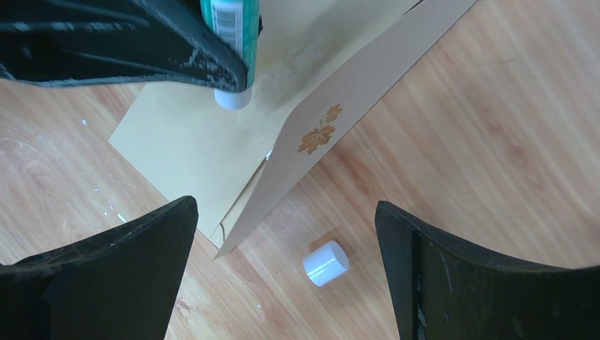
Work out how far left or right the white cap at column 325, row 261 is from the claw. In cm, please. Right by 2.3 centimetres
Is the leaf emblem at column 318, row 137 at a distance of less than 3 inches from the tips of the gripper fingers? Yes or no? Yes
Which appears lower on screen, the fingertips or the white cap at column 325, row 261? The white cap at column 325, row 261
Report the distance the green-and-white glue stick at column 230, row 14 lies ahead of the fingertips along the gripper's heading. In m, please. Roughly 0.015 metres
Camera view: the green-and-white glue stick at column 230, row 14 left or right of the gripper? Left
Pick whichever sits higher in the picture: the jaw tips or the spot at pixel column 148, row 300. The jaw tips
